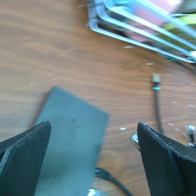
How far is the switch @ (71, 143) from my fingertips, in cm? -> around 7.8 cm
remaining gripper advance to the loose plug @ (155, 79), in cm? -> around 21.3 cm
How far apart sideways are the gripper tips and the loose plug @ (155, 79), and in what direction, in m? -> right by 0.141 m
